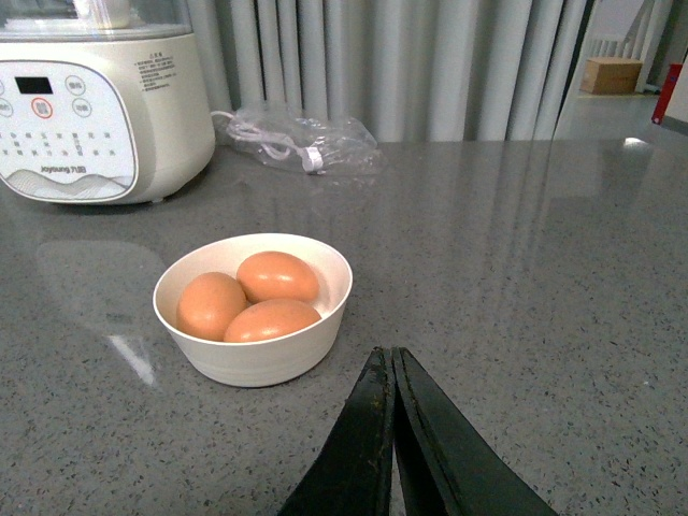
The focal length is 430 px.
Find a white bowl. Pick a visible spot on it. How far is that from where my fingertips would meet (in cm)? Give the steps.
Where the fingertips would meet: at (378, 359), depth ~ 10.0 cm
White bowl: at (266, 362), depth ~ 22.7 cm
Forward = object depth - fingertip depth = 22.7 - 10.0 = 12.7 cm
Right of the fingertips ~ -5.0 cm
Down from the fingertips ~ 3.0 cm
Total distance = sqrt(forward**2 + right**2 + down**2) = sqrt(12.7**2 + (-5.0)**2 + 3.0**2) = 14.0 cm
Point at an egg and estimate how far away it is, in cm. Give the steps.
Pixel: (273, 317)
Opposite edges: (228, 326), (316, 311)
Size in the image = sqrt((316 - 228)**2 + (326 - 311)**2) = 89 px
True size ~ 5.0 cm
Depth = focal length * true size / size in the image = 430 * 5.0 / 89 = 24.2 cm
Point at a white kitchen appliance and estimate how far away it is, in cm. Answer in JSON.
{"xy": [105, 123], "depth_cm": 39.3}
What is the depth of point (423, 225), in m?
0.429
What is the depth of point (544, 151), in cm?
63.6
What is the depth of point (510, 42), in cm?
62.7
